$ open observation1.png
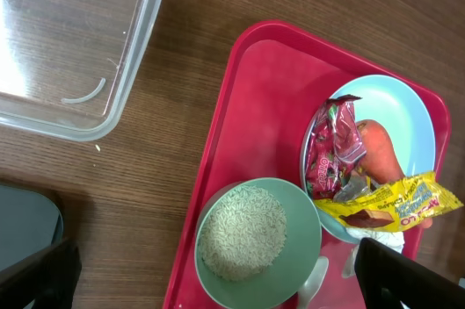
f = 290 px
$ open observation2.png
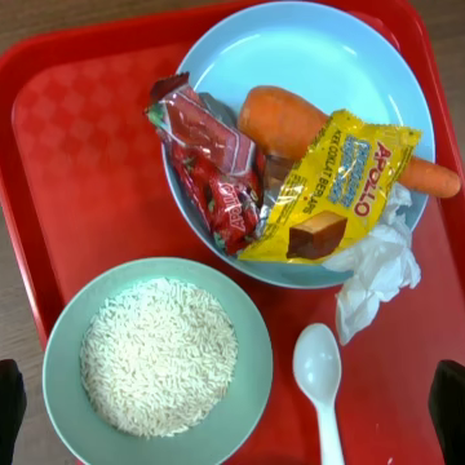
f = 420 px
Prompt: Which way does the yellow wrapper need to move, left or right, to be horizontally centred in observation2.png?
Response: Left.

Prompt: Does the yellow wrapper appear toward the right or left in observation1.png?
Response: Right.

